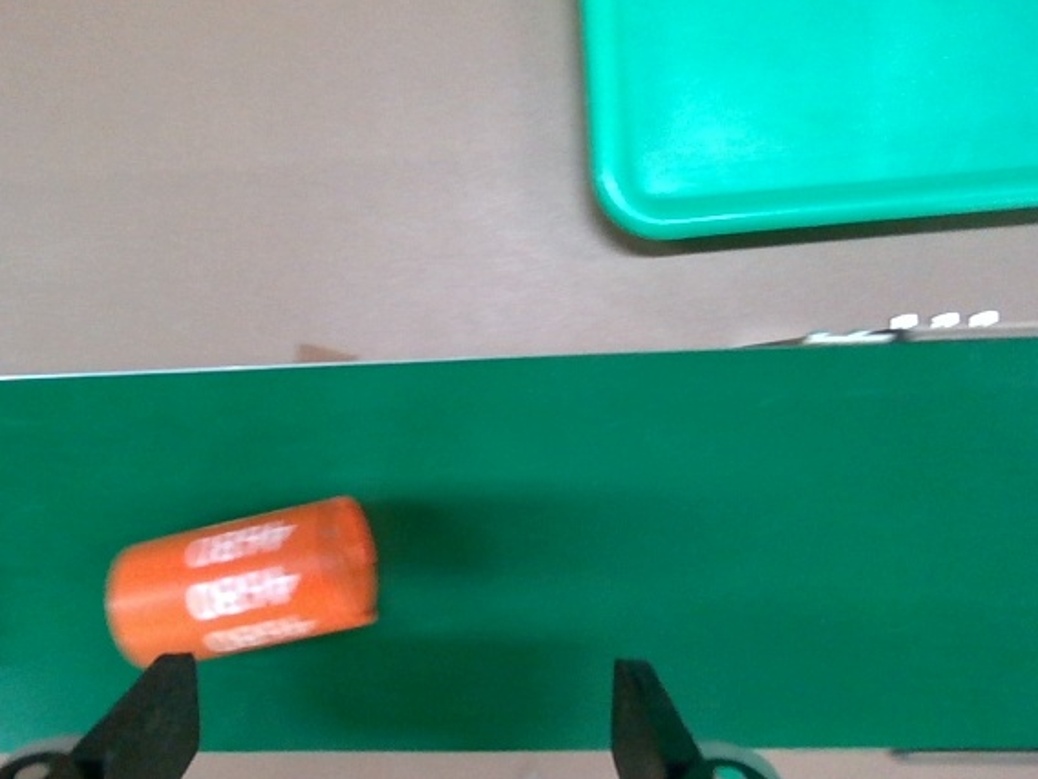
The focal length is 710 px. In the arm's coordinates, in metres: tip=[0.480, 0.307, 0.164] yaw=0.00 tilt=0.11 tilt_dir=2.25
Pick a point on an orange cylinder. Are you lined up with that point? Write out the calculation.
Orange cylinder: at (280, 576)
Where the gripper would land: (445, 572)
Error right in the image ≈ -0.048 m
Error up in the image ≈ 0.010 m
Image right, in the arm's axes = (cos(yaw), sin(yaw)) = (cos(0.00), sin(0.00)) = (1.000, 0.000)
Image up, in the arm's axes = (-sin(yaw), cos(yaw)) = (0.000, 1.000)
Move = error right × image right + error up × image up = -0.048 × (1.000, 0.000) + 0.010 × (0.000, 1.000) = (-0.048, 0.010) m
Goal = tip + move = (0.480, 0.307) + (-0.048, 0.010) = (0.432, 0.317) m
Length of the move = √((-0.048)² + 0.010²) = 0.049 m
Lined up (within 0.02 m)? 0.049 ≥ 0.02, so no
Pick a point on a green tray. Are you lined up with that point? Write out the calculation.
Green tray: at (768, 105)
Where the gripper would land: (445, 572)
Error right in the image ≈ 0.142 m
Error up in the image ≈ 0.194 m
Image right, in the arm's axes = (cos(yaw), sin(yaw)) = (cos(0.00), sin(0.00)) = (1.000, 0.000)
Image up, in the arm's axes = (-sin(yaw), cos(yaw)) = (0.000, 1.000)
Move = error right × image right + error up × image up = 0.142 × (1.000, 0.000) + 0.194 × (0.000, 1.000) = (0.142, 0.194) m
Goal = tip + move = (0.480, 0.307) + (0.142, 0.194) = (0.622, 0.501) m
Length of the move = √(0.142² + 0.194²) = 0.240 m
Lined up (within 0.02 m)? 0.240 ≥ 0.02, so no
